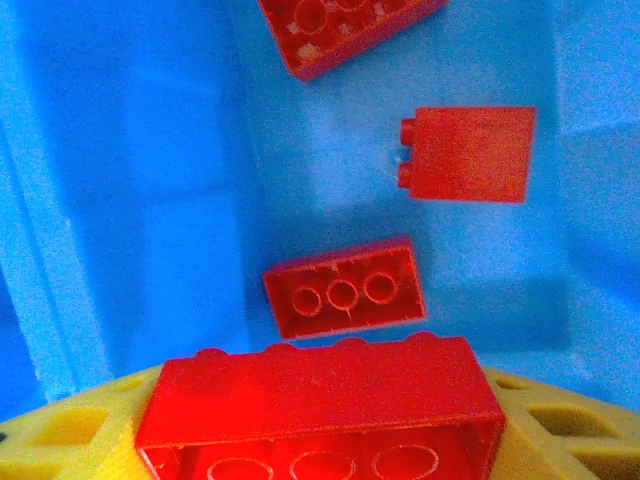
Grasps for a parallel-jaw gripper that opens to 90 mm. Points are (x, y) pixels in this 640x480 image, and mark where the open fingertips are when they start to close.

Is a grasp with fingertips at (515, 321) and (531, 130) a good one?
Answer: No

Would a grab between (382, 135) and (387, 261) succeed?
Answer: No

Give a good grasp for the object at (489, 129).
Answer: [[450, 221], [462, 84]]

